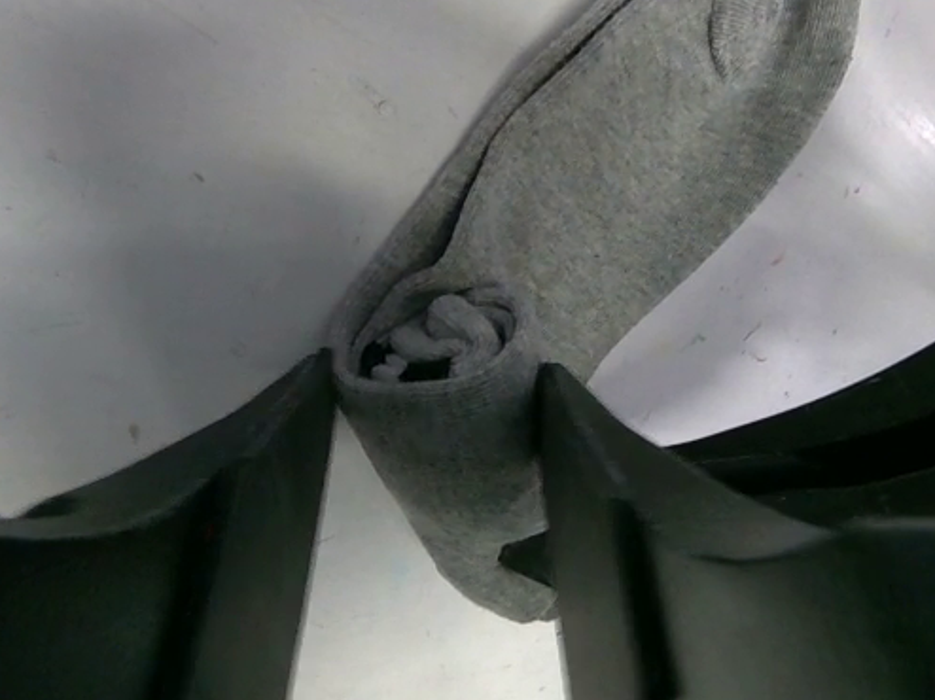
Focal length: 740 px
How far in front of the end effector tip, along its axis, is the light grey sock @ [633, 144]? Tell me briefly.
About 5.5 centimetres along the axis.
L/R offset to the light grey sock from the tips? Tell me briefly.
About 4.5 centimetres right, I think.
